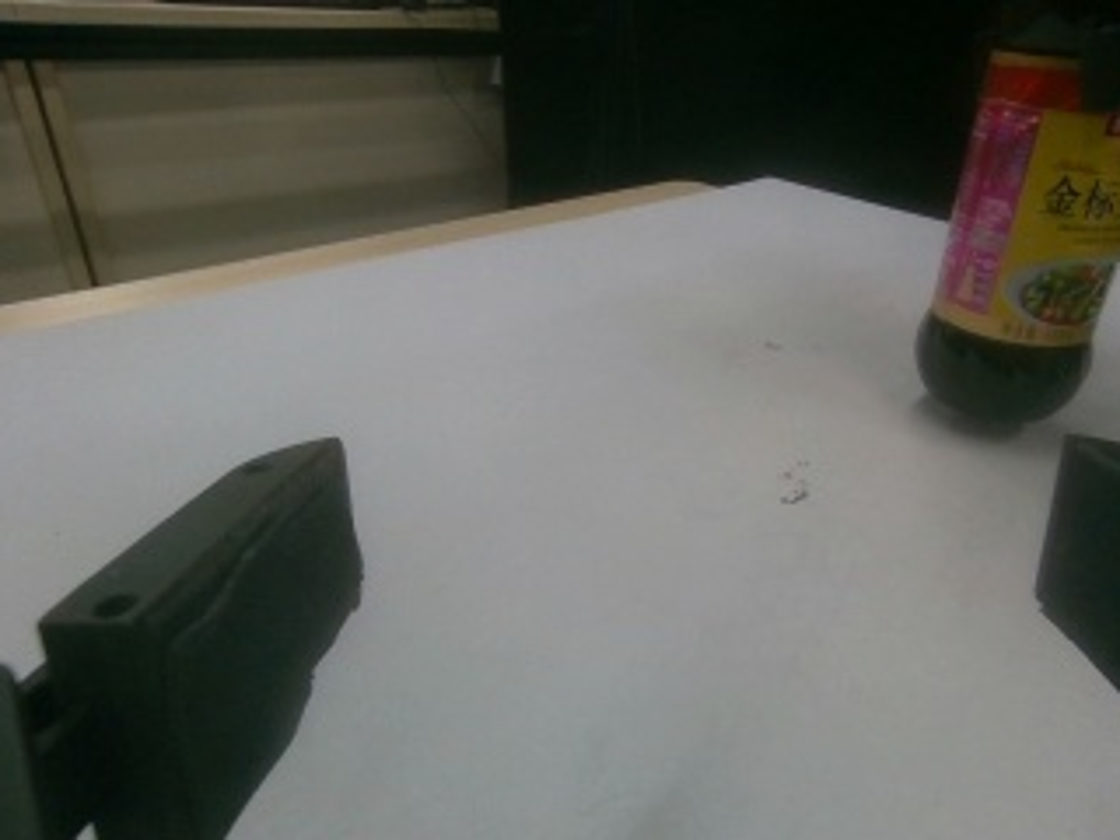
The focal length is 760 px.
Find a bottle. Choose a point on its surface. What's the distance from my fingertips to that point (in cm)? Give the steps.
Where the fingertips would meet: at (687, 470), depth ~ 11.4 cm
Bottle: at (1058, 162), depth ~ 25.4 cm
Ahead = object depth - fingertip depth = 25.4 - 11.4 = 14.0 cm
Right of the fingertips ~ 13.7 cm
Down from the fingertips ~ -9.4 cm
Distance = sqrt(ahead**2 + right**2 + down**2) = sqrt(14.0**2 + 13.7**2 + (-9.4)**2) = 21.7 cm
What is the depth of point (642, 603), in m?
0.222
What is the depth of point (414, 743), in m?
0.177
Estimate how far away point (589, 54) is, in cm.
135.3
